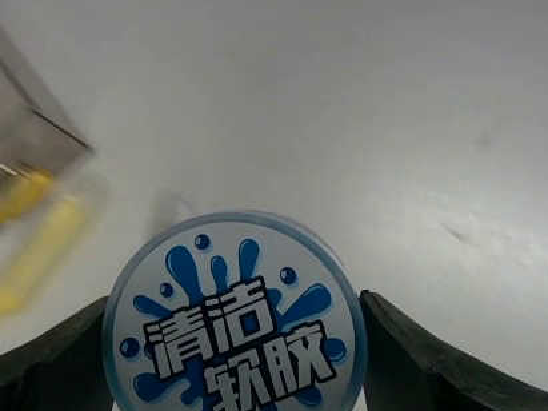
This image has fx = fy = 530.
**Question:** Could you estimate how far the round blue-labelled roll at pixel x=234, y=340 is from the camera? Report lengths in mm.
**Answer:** 117 millimetres

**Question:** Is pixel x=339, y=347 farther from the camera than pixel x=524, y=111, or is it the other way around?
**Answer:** Pixel x=524, y=111

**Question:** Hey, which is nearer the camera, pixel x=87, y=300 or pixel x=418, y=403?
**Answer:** Pixel x=418, y=403

